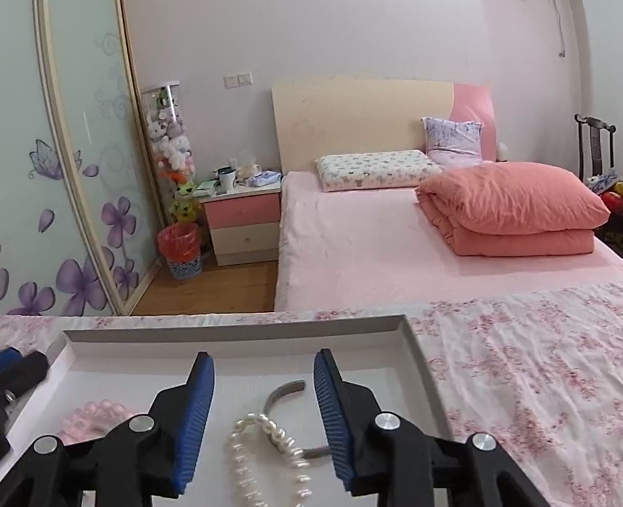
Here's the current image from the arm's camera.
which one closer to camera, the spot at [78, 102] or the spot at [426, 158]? spot at [78, 102]
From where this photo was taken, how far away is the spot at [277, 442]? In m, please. 0.19
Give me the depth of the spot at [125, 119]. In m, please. 1.67
